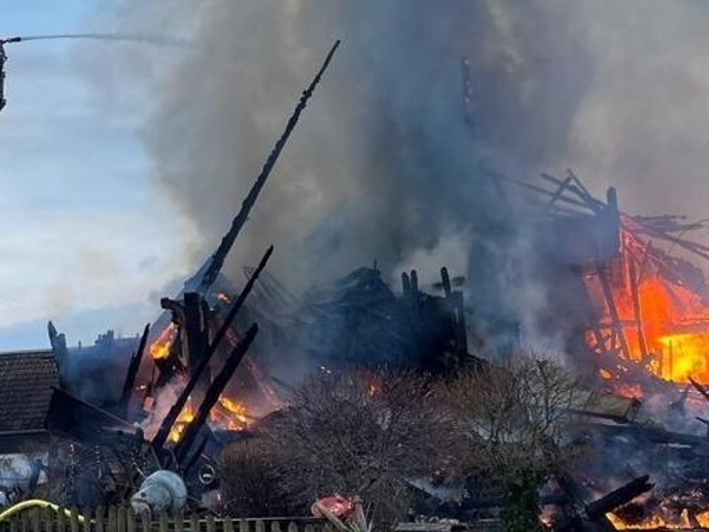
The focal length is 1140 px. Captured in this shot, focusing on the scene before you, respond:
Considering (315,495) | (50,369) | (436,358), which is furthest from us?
(50,369)

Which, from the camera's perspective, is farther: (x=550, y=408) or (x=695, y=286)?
(x=695, y=286)

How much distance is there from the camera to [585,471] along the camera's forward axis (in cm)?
2366

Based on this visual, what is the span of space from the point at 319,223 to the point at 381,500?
74.7ft

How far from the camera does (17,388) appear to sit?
111 ft

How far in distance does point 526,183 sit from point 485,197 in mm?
1692

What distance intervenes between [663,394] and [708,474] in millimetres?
6248

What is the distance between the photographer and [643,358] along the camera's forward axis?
35048mm

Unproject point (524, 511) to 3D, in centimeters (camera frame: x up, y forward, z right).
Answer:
(-402, 1878, 277)

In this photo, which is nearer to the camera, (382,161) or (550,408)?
(550,408)

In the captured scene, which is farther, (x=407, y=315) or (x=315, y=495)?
(x=407, y=315)

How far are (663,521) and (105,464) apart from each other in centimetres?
1073

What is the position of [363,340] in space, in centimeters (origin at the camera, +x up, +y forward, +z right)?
(-201, 3094, 24)

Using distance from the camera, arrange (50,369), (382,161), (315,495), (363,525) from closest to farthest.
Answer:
(363,525)
(315,495)
(50,369)
(382,161)

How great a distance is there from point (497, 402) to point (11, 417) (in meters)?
18.0

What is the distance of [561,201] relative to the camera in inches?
1567

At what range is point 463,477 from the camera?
2095 centimetres

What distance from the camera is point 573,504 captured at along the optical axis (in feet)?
70.5

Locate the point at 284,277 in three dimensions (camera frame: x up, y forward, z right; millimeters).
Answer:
(-414, 40075, -2457)

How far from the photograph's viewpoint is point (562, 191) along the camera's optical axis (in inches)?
1544

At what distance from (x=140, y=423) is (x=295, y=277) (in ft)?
41.3

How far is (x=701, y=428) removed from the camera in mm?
26603

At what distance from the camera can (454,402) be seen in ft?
70.9
